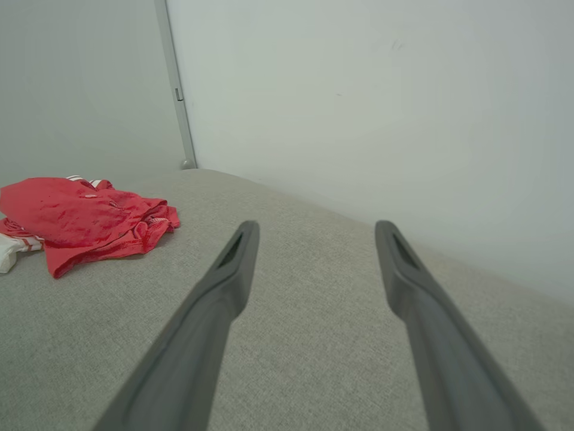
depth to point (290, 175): 75.1cm.
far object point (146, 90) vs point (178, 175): Point (146, 90).
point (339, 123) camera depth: 59.9cm.
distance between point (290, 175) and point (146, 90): 48.7cm.
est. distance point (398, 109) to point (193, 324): 53.9cm.
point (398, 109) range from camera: 50.9cm.
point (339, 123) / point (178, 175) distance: 35.5cm.
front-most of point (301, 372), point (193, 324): Point (193, 324).
